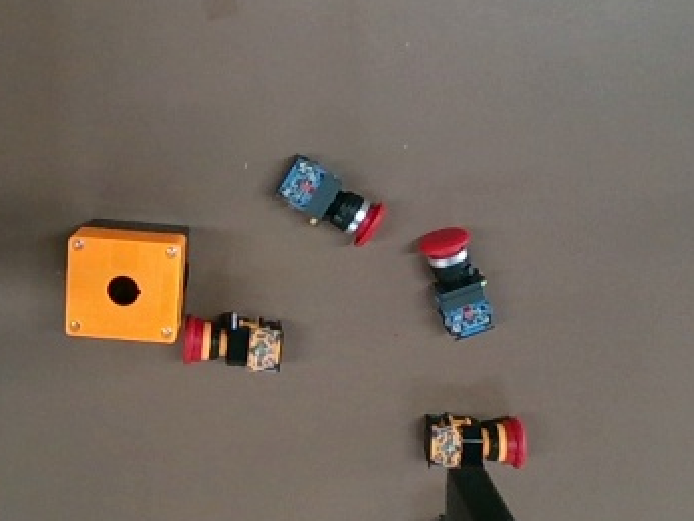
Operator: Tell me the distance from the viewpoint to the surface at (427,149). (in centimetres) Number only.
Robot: 58.7
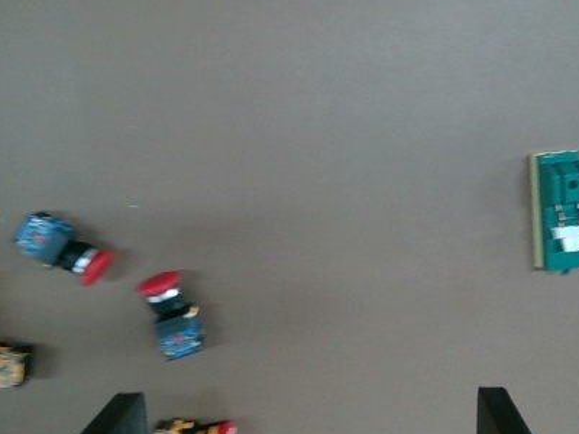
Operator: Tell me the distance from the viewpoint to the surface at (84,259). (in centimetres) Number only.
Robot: 53.0
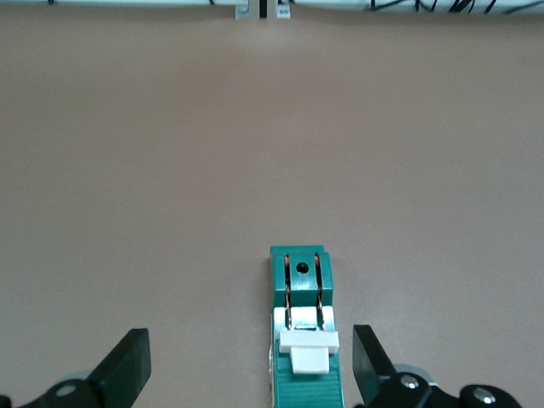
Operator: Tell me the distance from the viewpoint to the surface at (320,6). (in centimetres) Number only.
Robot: 49.9
